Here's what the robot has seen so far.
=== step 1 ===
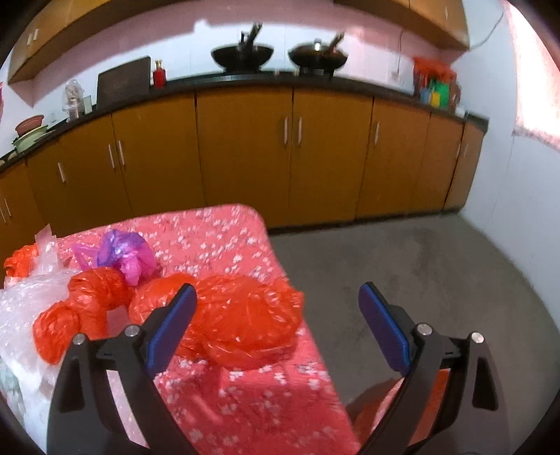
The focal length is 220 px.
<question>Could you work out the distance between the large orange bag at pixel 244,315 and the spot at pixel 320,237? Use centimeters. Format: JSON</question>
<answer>{"estimate_cm": 104.0}</answer>
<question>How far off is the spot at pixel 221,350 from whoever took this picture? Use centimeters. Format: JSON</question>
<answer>{"estimate_cm": 12.4}</answer>
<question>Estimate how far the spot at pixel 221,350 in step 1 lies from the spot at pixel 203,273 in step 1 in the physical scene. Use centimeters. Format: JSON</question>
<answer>{"estimate_cm": 12.9}</answer>
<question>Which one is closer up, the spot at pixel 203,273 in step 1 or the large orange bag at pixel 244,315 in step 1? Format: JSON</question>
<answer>{"estimate": "large orange bag at pixel 244,315 in step 1"}</answer>
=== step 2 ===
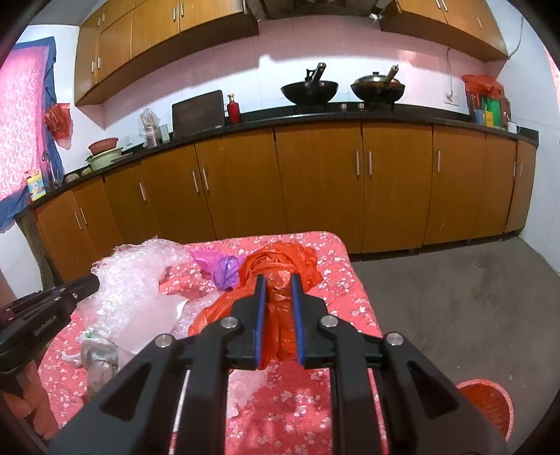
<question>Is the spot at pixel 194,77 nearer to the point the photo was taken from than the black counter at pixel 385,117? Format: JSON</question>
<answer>{"estimate": false}</answer>
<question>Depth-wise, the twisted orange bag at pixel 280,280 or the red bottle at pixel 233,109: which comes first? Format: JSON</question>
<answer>{"estimate": "twisted orange bag"}</answer>
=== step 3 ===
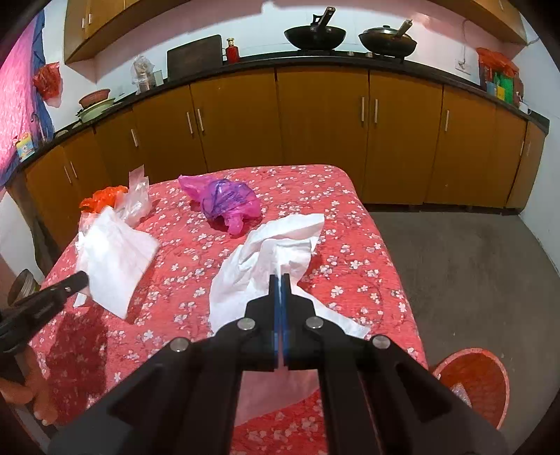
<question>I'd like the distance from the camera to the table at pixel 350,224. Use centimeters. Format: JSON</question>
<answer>{"estimate_cm": 25.5}</answer>
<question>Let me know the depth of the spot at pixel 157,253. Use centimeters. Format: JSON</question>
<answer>{"estimate_cm": 24.6}</answer>
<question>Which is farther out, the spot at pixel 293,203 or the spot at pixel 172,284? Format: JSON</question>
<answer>{"estimate": "spot at pixel 293,203"}</answer>
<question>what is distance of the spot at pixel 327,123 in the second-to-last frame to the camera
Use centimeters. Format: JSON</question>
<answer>{"estimate_cm": 82.3}</answer>
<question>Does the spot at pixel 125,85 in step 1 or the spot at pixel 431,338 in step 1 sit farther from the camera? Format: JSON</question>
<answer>{"estimate": "spot at pixel 125,85 in step 1"}</answer>
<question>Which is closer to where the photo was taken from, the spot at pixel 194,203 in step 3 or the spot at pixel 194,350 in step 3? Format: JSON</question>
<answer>{"estimate": "spot at pixel 194,350 in step 3"}</answer>
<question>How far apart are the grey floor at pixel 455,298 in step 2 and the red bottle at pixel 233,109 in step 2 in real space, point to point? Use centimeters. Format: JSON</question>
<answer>{"estimate_cm": 169.0}</answer>
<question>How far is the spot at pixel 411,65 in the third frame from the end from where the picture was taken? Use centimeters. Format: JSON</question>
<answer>{"estimate_cm": 113.0}</answer>
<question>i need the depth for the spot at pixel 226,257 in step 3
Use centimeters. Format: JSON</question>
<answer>{"estimate_cm": 23.2}</answer>
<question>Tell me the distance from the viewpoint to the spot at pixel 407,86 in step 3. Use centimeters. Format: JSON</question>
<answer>{"estimate_cm": 64.2}</answer>
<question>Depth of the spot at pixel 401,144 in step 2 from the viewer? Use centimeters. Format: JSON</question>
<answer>{"estimate_cm": 81.3}</answer>
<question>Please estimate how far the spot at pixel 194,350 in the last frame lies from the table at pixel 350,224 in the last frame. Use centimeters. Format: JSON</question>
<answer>{"estimate_cm": 23.1}</answer>
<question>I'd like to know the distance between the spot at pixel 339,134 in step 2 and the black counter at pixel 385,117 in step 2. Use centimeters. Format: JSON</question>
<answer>{"estimate_cm": 23.4}</answer>
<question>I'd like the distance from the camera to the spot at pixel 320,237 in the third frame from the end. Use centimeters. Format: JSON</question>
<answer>{"estimate_cm": 113.0}</answer>
